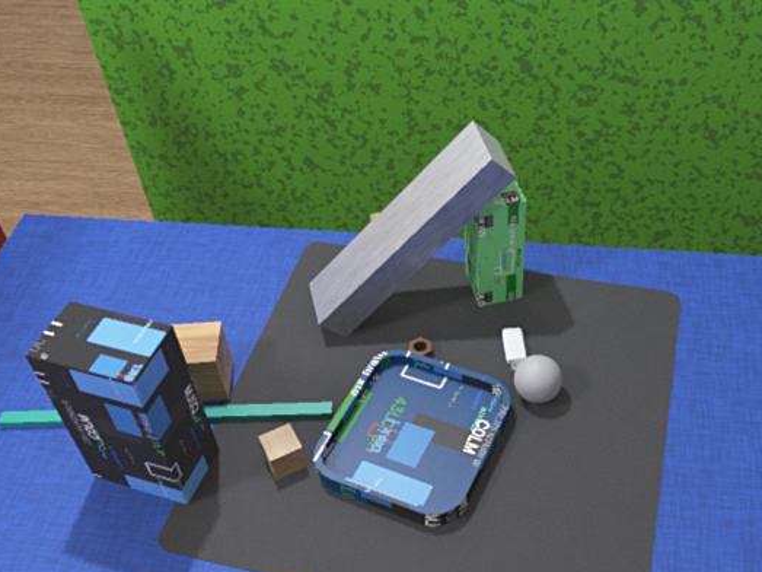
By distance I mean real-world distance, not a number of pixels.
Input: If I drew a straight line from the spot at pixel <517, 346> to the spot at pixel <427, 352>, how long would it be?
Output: 80 millimetres.
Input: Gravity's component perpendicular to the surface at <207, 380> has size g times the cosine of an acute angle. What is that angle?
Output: 90 degrees.
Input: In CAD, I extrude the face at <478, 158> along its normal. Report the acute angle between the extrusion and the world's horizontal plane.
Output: 48 degrees.
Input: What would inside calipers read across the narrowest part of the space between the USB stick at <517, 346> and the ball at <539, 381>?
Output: 8 millimetres.
